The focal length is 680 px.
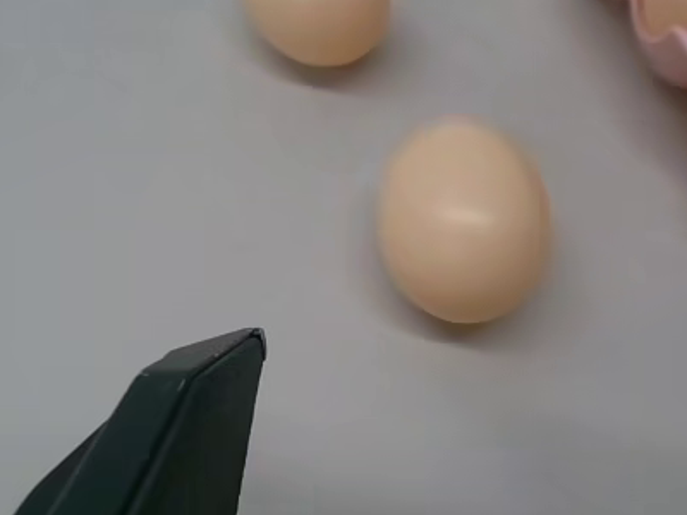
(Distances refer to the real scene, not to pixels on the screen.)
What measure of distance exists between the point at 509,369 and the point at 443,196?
0.04 m

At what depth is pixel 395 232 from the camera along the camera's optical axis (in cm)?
13.8

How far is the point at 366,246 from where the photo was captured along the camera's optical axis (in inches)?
6.35

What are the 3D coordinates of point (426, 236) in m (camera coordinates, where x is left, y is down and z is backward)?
(-0.016, -0.004, -0.133)

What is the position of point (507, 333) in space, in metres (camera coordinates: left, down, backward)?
(-0.037, 0.017, -0.148)

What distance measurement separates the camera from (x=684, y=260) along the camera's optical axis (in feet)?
0.52

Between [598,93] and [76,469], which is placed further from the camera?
[598,93]

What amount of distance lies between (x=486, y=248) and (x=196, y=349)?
0.219ft

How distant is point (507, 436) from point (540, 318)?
0.102 ft

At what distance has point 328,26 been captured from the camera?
18.2 cm

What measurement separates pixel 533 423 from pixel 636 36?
13.9 centimetres

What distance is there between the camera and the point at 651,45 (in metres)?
0.18

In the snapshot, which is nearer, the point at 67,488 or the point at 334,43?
the point at 67,488

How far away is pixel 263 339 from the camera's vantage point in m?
0.10

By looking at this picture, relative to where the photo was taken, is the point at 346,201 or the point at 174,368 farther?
the point at 346,201

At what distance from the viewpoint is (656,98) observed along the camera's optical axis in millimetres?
193

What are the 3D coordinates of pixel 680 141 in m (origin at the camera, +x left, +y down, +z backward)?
(-0.095, -0.033, -0.183)

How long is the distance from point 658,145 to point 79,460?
6.66 inches

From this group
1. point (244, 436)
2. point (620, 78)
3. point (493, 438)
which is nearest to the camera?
point (244, 436)

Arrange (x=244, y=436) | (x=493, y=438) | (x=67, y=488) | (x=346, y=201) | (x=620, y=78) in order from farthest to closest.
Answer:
1. (x=620, y=78)
2. (x=346, y=201)
3. (x=493, y=438)
4. (x=244, y=436)
5. (x=67, y=488)

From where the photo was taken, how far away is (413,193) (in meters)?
0.14

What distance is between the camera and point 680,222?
0.17 metres

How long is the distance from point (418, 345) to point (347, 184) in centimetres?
4.8
